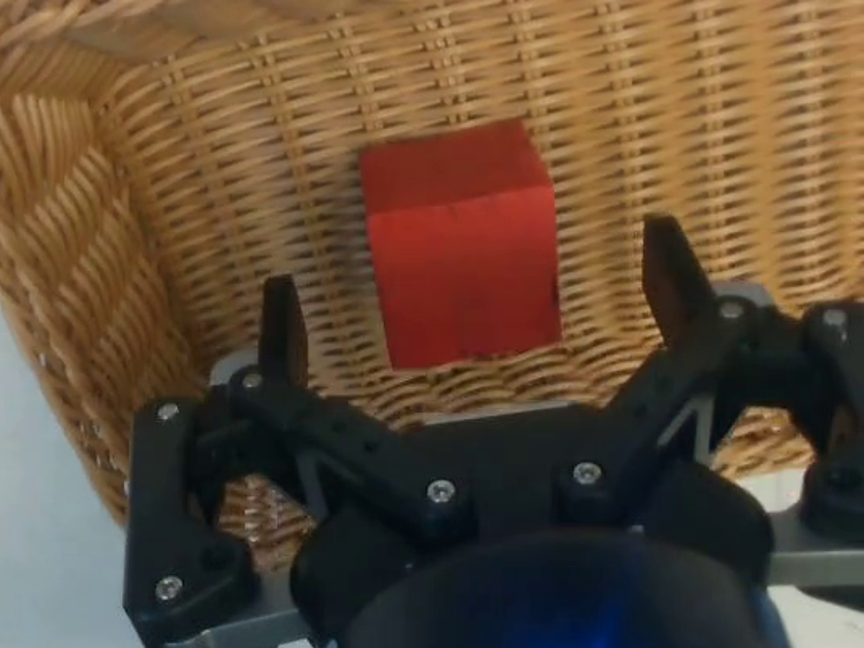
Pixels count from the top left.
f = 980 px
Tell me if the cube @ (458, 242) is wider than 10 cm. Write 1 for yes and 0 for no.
0
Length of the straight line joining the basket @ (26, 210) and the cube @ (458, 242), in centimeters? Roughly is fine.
From the basket @ (26, 210) to the cube @ (458, 242) it is 12 cm.
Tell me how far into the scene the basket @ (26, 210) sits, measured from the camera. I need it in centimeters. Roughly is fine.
The basket @ (26, 210) is at a depth of 26 cm.
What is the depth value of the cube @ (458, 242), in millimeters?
The range from the camera to the cube @ (458, 242) is 260 mm.
